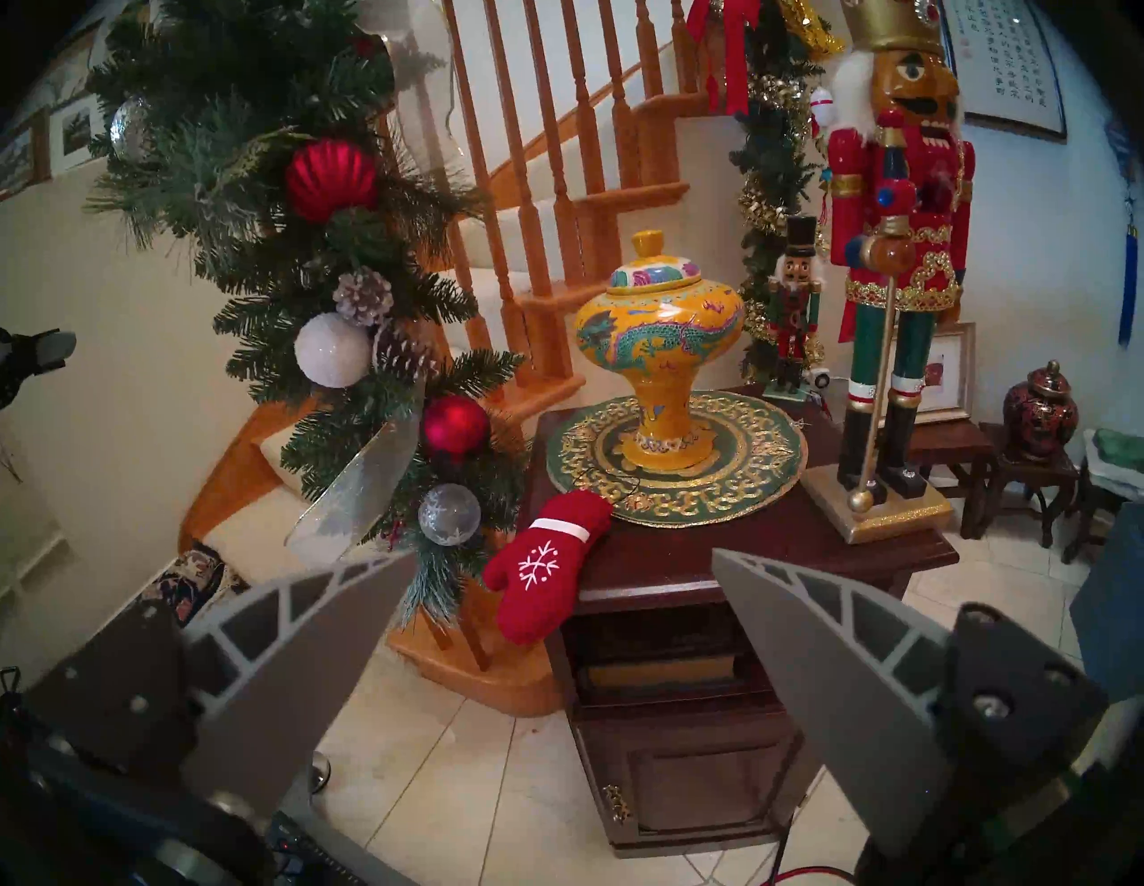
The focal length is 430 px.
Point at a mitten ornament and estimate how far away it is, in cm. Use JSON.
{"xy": [545, 565], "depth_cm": 29.8}
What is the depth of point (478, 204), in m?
0.428
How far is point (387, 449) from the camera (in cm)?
43.6
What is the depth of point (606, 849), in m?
0.639
